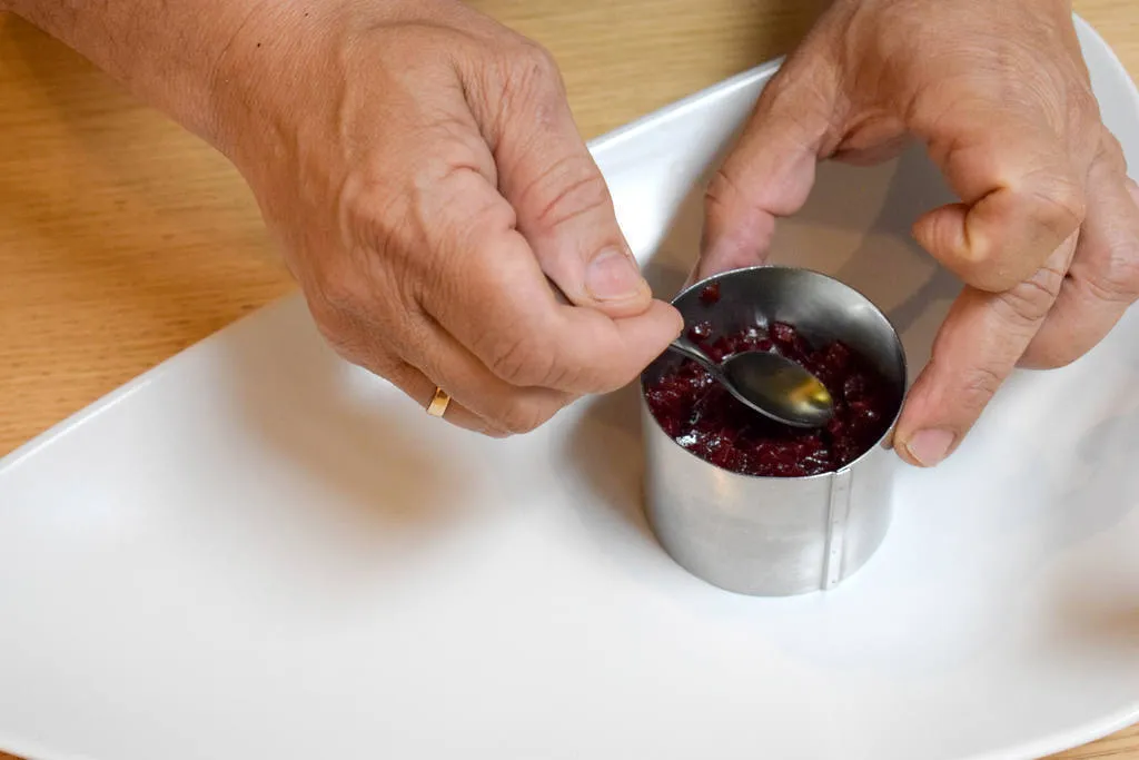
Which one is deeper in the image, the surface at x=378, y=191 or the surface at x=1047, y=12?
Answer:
surface at x=1047, y=12
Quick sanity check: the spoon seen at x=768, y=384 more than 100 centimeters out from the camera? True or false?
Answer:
False
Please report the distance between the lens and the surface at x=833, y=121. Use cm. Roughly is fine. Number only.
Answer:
57
